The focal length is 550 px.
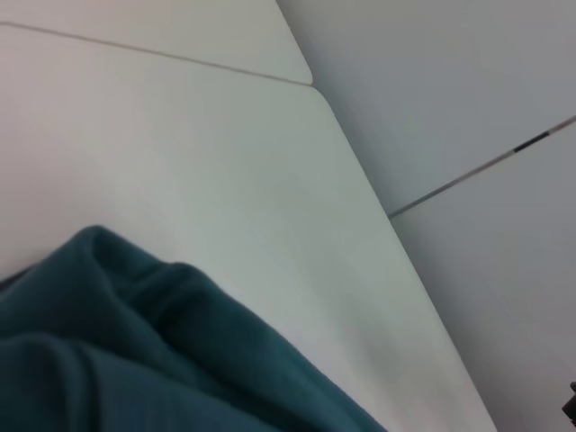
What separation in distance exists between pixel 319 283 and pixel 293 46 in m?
0.36

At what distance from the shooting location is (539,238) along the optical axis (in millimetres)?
643

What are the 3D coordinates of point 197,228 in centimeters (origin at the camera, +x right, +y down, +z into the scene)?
(-6.2, 0.6, 40.2)

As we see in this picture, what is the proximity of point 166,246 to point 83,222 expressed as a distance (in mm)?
60

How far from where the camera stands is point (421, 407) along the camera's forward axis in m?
0.54

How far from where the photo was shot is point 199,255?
1.280ft

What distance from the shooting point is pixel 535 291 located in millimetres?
654

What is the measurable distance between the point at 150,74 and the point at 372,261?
304 mm

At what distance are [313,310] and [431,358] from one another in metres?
0.21

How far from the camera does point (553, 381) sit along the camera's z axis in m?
0.66

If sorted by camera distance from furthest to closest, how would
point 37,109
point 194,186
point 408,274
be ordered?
point 408,274
point 194,186
point 37,109

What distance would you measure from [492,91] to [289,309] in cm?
38.4

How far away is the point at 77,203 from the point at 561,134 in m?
0.53

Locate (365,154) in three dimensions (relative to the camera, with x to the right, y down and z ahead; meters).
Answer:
(0.112, -0.088, 0.734)

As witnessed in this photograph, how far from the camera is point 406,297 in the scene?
2.060 feet

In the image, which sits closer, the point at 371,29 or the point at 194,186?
the point at 194,186

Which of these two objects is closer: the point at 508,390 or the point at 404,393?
the point at 404,393

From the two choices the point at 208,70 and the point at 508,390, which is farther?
the point at 508,390

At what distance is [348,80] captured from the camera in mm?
730

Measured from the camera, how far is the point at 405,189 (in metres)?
0.71

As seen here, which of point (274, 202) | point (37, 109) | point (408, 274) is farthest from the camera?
point (408, 274)

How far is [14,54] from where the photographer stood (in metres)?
0.35

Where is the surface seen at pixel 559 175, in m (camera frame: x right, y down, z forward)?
(0.311, -0.050, 0.623)
